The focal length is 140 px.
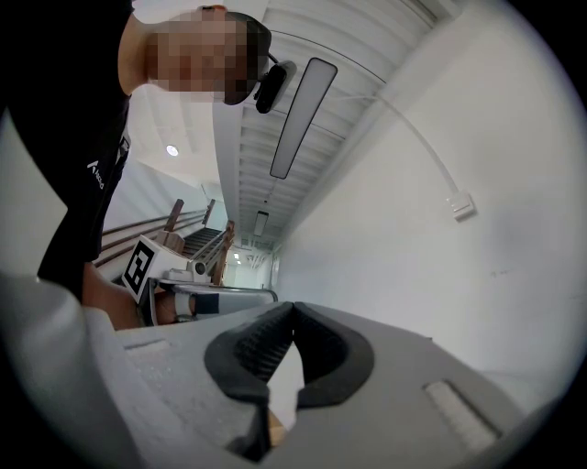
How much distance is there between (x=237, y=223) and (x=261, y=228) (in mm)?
714

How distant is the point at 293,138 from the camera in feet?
3.593

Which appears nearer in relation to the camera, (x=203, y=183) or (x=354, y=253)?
(x=354, y=253)

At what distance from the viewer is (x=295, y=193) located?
2350mm

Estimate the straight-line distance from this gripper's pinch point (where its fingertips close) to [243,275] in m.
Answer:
5.036

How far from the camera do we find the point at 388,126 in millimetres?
740

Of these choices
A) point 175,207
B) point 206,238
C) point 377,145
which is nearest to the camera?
point 377,145

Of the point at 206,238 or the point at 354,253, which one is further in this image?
the point at 206,238

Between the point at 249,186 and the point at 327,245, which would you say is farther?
the point at 249,186

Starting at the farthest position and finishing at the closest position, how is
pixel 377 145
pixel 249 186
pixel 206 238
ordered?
pixel 206 238 > pixel 249 186 > pixel 377 145

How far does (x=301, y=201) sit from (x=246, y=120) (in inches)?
63.71

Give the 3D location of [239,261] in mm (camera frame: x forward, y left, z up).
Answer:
(4713, 1946, -1035)

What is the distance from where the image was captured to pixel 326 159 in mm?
1655

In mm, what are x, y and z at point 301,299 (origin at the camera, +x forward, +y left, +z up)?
(1619, -86, -825)

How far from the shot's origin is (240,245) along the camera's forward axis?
15.319 feet

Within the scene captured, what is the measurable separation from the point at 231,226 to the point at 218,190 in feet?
7.682

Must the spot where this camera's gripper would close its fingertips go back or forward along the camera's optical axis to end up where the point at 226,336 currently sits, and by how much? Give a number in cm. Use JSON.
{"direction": "back", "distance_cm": 5.3}

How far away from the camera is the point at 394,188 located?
68.0cm

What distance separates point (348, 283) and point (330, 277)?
23.9 centimetres

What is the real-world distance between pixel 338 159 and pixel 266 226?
2.636m

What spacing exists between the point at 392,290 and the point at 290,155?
4.481 feet

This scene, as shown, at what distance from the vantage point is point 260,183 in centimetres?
218.9

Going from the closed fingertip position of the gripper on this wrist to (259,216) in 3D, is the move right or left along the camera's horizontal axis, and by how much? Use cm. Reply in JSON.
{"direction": "left", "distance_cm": 64.9}

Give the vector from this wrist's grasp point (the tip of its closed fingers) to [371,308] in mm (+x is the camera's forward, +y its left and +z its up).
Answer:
(561, -439, -374)

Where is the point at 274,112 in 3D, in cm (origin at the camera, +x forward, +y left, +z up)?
(116.2, 20.3, 125.1)

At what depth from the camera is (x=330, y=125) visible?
123.1cm

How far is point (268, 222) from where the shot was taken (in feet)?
11.164
